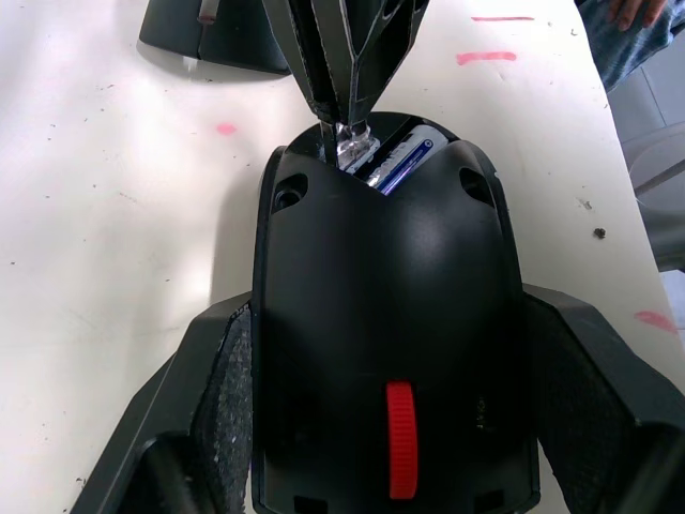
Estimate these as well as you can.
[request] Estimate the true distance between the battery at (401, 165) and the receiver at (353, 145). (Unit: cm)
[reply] 1.2 centimeters
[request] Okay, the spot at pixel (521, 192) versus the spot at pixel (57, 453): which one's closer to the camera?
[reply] the spot at pixel (57, 453)
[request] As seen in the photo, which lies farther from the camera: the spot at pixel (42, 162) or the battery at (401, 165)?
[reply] the spot at pixel (42, 162)
